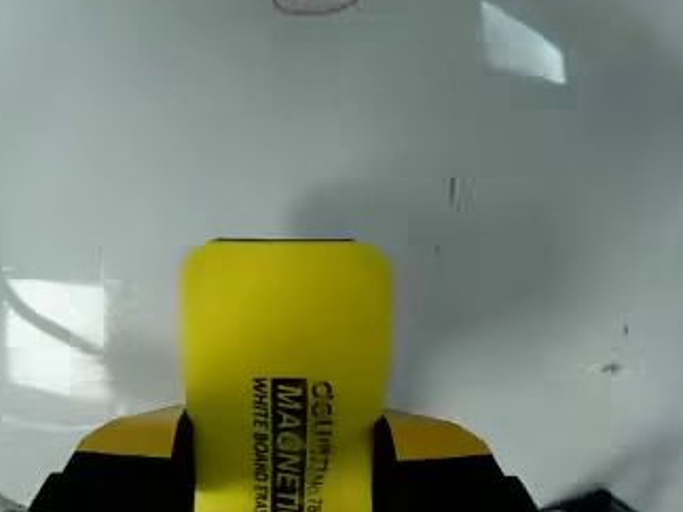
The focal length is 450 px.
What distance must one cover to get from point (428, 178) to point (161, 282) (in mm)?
121

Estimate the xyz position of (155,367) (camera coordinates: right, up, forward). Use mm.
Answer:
(-76, -48, 171)

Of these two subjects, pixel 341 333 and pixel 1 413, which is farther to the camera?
pixel 1 413

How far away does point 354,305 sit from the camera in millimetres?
96

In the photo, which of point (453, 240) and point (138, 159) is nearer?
point (138, 159)

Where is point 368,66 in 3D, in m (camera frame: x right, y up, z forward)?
(0.014, 0.083, 0.185)

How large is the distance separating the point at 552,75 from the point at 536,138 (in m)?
0.040

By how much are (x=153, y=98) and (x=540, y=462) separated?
264mm

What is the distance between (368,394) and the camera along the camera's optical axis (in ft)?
0.315

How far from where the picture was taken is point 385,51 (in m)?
0.186

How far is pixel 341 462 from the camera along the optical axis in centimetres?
9.5

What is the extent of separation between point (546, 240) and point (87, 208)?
211 millimetres

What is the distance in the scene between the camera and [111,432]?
0.255 feet

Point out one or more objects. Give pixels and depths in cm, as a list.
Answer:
- yellow rectangular eraser [286,318]: 9.4 cm

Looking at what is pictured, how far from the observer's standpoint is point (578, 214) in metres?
0.208

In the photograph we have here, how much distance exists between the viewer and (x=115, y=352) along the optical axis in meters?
0.167

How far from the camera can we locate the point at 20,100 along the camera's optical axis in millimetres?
154

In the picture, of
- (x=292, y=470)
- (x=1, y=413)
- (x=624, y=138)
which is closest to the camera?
(x=292, y=470)
